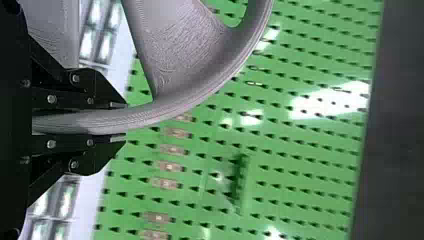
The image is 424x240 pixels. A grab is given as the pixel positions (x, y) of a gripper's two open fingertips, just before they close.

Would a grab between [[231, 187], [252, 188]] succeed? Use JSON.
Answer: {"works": true}

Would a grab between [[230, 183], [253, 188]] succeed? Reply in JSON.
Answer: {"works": true}

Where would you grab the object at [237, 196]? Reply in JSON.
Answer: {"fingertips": [[231, 179], [253, 186]]}

